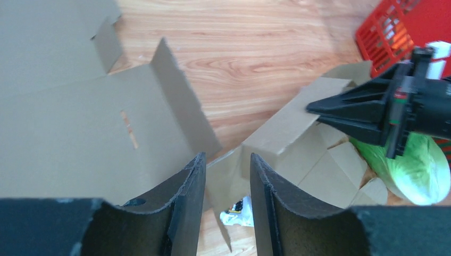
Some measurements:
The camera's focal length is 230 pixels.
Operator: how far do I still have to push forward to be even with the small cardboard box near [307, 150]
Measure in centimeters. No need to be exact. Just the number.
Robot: 14
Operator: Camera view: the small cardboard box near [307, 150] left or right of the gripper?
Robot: right
